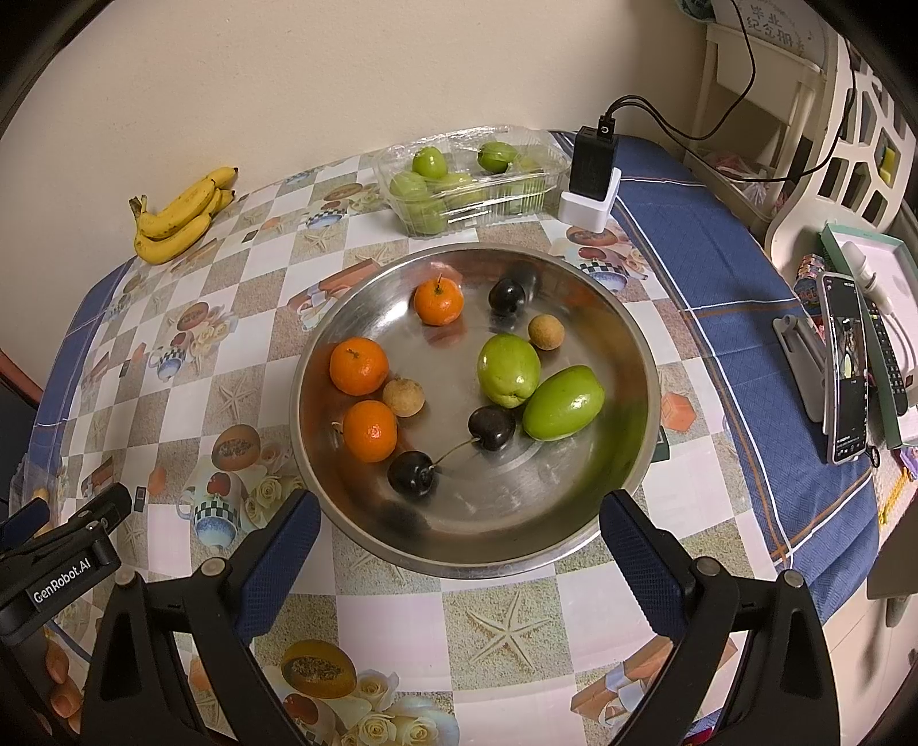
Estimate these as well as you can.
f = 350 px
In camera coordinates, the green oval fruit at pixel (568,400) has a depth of 19 cm.
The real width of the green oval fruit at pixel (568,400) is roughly 3 cm.
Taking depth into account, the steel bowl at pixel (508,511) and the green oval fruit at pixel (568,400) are 7 cm apart.
